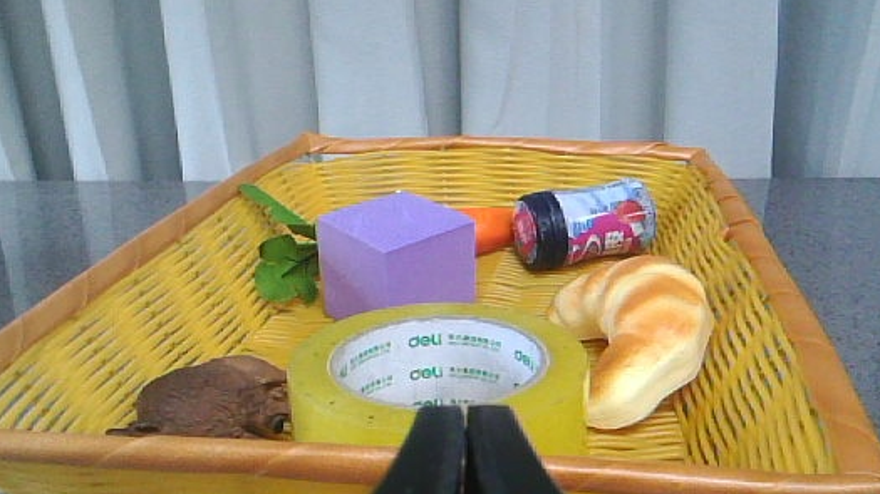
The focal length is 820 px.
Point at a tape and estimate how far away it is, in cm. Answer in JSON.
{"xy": [438, 377], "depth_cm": 34.5}
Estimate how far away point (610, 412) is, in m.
0.33
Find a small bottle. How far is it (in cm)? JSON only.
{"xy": [584, 223], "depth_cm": 49.0}
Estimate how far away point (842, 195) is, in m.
0.67
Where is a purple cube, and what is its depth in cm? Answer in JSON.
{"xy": [396, 255], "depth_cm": 39.4}
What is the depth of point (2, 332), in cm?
28.3
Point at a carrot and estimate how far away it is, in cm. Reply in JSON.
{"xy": [493, 226], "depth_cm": 52.3}
